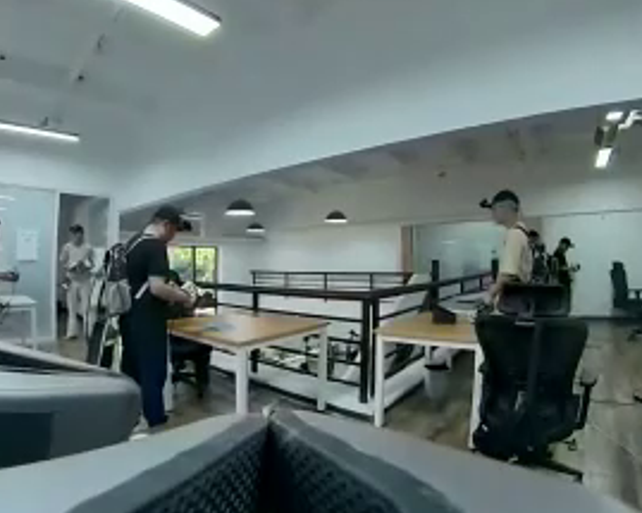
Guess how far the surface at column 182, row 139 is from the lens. 4.30 m
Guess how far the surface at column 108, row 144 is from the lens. 5.05 m
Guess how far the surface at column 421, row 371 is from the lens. 3.60 m
